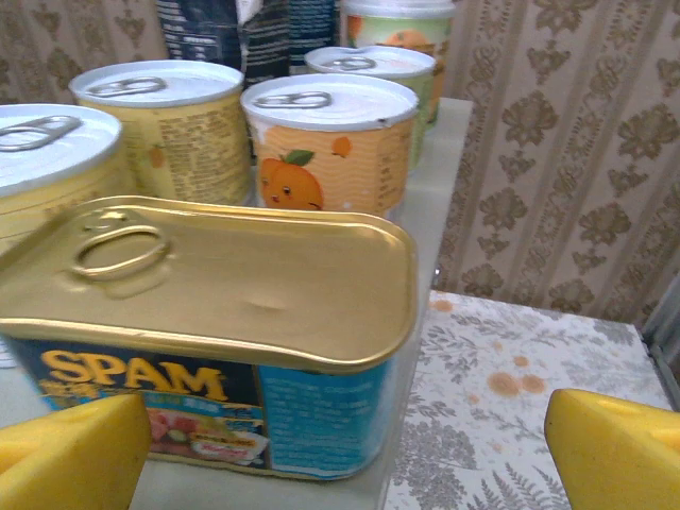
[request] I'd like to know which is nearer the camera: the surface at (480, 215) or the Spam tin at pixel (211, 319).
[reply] The Spam tin at pixel (211, 319).
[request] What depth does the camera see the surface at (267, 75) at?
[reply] 23.8 centimeters.
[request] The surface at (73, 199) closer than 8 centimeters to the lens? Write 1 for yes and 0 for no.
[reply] 0
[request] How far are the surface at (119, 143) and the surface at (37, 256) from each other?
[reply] 4.9 centimeters.
